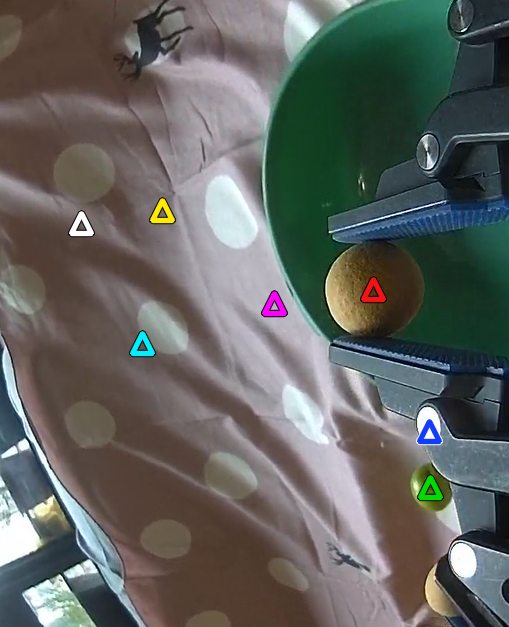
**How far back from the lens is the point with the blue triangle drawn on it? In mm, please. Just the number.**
79

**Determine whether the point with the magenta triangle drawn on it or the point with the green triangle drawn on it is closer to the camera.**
point with the green triangle drawn on it

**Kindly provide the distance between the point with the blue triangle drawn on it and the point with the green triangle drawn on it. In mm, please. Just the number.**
284

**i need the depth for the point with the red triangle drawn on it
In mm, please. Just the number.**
107

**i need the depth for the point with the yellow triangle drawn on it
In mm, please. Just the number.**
474

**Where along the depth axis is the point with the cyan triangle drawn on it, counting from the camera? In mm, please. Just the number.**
538

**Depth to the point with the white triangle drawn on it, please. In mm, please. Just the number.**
496

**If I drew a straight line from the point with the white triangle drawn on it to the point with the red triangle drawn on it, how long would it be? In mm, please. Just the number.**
461

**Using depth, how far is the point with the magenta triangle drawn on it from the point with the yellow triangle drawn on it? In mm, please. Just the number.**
167

